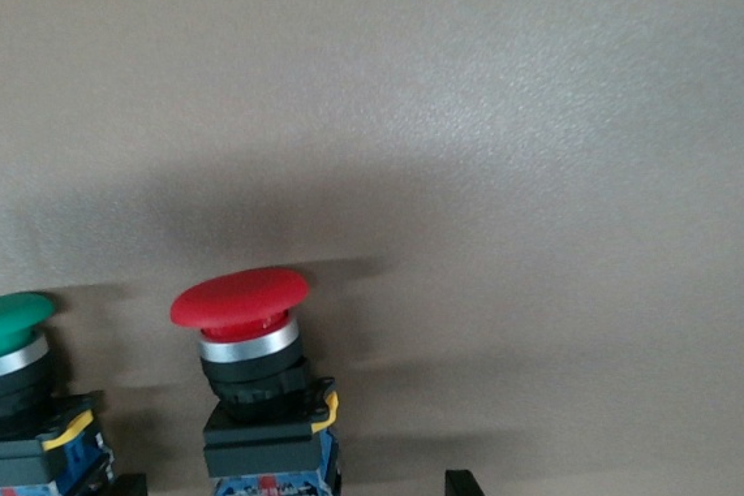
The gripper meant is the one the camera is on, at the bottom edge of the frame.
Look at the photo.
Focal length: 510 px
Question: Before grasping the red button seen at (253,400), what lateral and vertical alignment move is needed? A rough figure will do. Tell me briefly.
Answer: About 11 millimetres to the left and 32 millimetres up.

